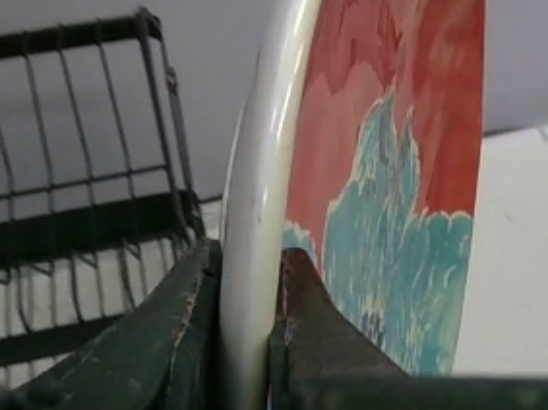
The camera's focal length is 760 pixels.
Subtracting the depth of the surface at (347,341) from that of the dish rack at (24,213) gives 50.4 cm.
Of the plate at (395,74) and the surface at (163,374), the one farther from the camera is the plate at (395,74).
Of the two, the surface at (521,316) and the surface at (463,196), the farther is the surface at (521,316).
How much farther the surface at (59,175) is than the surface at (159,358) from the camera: 50.5 cm.
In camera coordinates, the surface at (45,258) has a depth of 60.2 cm.
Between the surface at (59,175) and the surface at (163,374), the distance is 53.5 cm.
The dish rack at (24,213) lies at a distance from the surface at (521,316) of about 39.7 cm.
